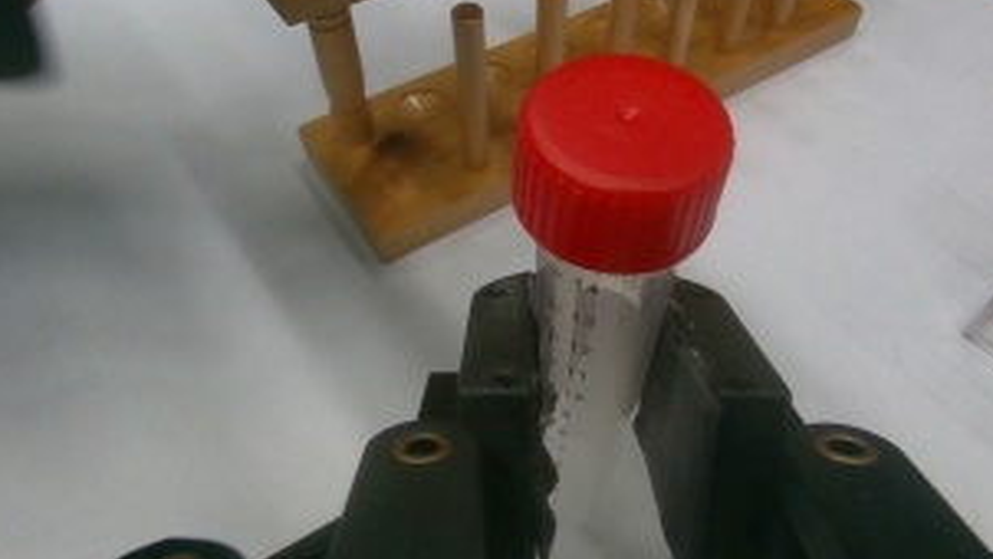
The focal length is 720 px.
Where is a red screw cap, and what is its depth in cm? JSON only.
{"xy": [626, 139], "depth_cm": 5.4}
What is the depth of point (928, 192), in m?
0.266
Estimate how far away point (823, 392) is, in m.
0.216
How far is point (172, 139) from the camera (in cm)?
28.8
